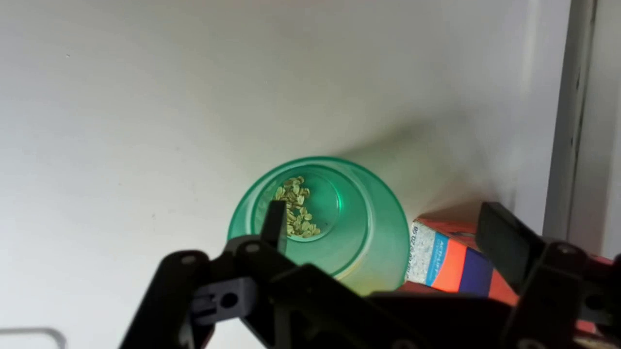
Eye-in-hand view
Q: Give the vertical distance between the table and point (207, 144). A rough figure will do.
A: 0cm.
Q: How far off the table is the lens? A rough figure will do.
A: 30cm.
